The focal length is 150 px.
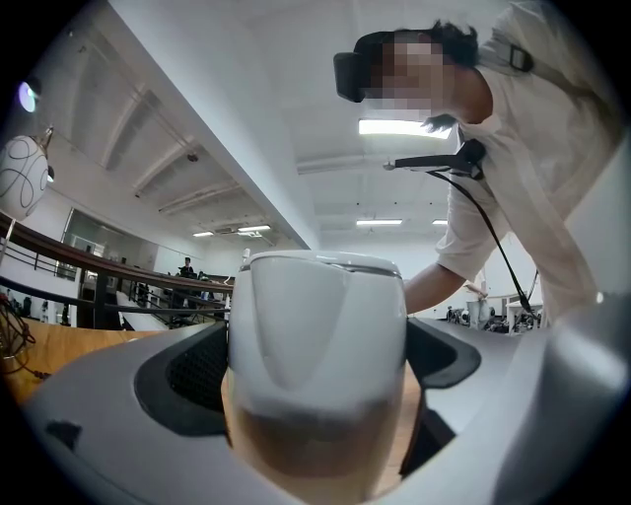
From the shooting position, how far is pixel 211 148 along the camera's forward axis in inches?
41.74

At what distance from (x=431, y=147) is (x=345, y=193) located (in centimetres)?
220.1

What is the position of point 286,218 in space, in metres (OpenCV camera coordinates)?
(-0.537, -0.566, 2.496)

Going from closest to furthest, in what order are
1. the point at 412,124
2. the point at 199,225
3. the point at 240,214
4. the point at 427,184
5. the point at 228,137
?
the point at 228,137
the point at 412,124
the point at 427,184
the point at 240,214
the point at 199,225

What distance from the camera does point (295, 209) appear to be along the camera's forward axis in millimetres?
2932

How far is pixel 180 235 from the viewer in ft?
16.68

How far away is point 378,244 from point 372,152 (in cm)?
311.0

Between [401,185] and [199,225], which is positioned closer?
[401,185]

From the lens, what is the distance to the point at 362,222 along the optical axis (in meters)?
3.83

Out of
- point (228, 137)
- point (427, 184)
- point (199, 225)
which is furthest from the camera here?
point (199, 225)

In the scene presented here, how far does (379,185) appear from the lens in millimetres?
3275

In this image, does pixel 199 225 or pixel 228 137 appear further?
pixel 199 225

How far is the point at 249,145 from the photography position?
1.45 meters

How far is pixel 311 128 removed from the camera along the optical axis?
2196 millimetres

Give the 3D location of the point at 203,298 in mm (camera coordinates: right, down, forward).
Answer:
(-1779, 735, 1941)

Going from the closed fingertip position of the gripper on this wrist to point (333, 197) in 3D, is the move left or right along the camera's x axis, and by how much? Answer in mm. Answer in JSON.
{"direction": "right", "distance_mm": 421}

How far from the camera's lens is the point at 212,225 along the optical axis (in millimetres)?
5422

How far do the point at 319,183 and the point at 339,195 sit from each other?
652mm

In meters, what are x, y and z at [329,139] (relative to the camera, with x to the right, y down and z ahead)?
(0.224, -2.076, 2.384)

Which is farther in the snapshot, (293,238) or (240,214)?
(240,214)

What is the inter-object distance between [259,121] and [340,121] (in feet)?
4.42

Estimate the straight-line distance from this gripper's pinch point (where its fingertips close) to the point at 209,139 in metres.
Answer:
1.66

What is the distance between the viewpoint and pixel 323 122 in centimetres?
207.9

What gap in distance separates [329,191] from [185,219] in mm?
5908

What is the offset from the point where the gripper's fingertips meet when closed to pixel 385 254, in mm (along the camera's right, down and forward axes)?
(2268, 69, 4686)

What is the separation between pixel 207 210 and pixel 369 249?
228.88 inches
